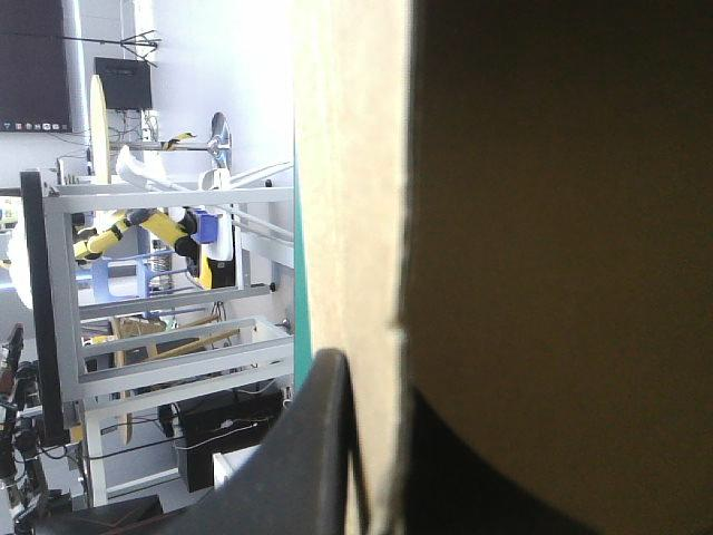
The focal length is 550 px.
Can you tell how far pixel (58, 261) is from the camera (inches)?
Roughly 47.7 in.
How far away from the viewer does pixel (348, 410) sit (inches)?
Roughly 3.7 in.
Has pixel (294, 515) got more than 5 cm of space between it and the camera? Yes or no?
Yes.
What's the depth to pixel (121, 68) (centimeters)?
Roughly 422.9 cm.
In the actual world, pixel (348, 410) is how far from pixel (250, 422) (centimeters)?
Roughly 271.9 cm.
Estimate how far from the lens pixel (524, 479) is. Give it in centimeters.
Roughly 12.2 cm.
